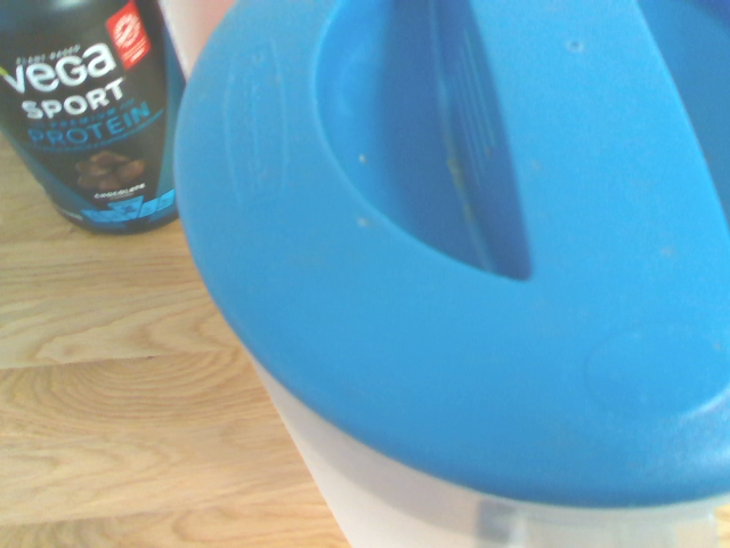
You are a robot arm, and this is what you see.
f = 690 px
For this image, is the camera closer to point (67, 191) or not, when compared with point (99, 75)? -> no
Which one is closer to the lens, point (147, 481) or point (136, 288), in this image? -> point (147, 481)
Give me the depth of point (10, 262). Report lengths in centimeters. -> 49.7
If I'm looking through this camera, how far away is point (270, 452)? Report lengths in centimeters. -> 42.1
